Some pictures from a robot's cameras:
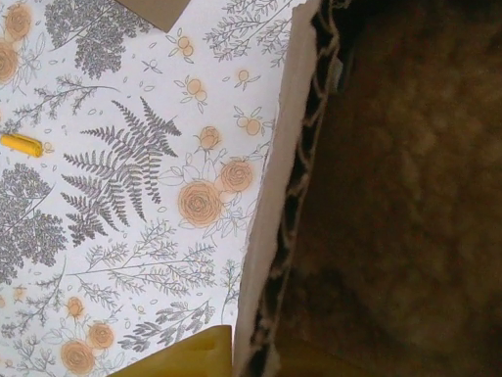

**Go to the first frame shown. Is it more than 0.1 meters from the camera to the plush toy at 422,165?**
yes

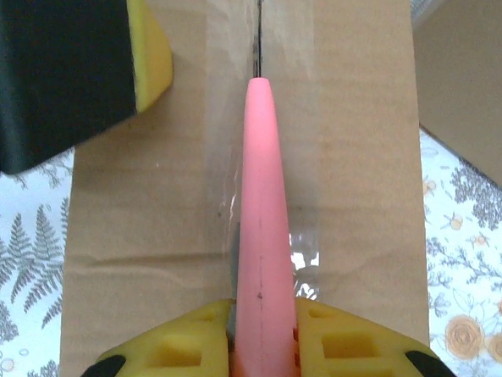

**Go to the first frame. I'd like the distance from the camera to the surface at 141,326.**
0.361 meters

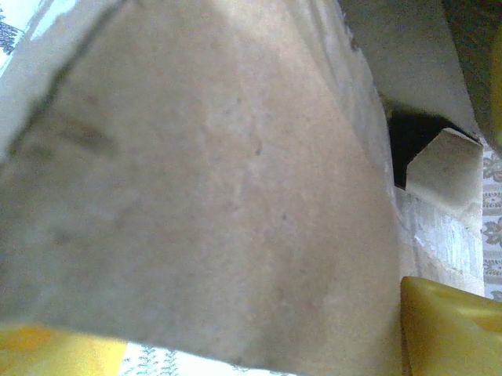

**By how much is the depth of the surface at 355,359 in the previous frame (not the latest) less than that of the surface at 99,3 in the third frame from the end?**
0.269 meters

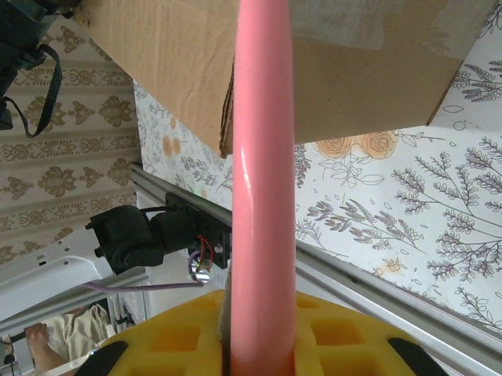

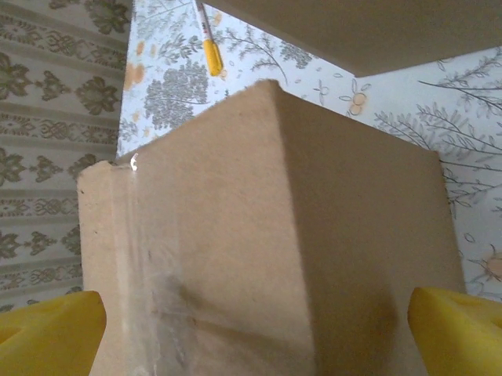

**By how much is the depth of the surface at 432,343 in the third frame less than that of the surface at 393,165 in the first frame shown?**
0.085 meters

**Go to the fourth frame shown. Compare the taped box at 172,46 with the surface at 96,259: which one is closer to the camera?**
the taped box at 172,46

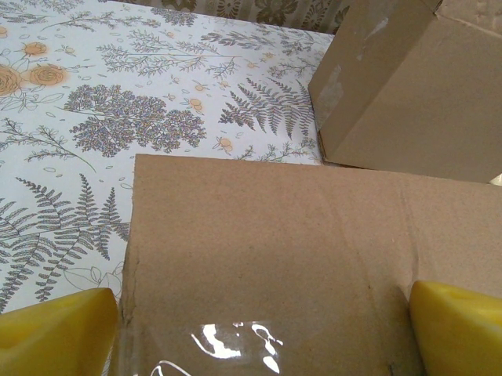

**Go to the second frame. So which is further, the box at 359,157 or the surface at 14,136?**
the box at 359,157

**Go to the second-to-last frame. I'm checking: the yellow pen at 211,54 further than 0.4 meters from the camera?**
no

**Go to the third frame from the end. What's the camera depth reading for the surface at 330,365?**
0.057 meters

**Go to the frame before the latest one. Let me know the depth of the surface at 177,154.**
0.093 meters

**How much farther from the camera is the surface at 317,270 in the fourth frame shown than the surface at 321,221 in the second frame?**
0.181 meters

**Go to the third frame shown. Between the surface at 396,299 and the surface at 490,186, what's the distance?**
0.731 meters

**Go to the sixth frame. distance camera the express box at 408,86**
0.254 meters

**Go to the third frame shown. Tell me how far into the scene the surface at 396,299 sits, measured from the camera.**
0.087 meters

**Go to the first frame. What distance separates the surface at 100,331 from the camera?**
0.370 meters

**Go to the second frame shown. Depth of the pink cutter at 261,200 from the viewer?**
0.087 meters

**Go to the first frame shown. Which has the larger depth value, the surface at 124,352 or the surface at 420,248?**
the surface at 124,352

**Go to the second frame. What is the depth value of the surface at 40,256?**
0.267 meters

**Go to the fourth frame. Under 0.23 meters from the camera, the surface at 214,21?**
yes

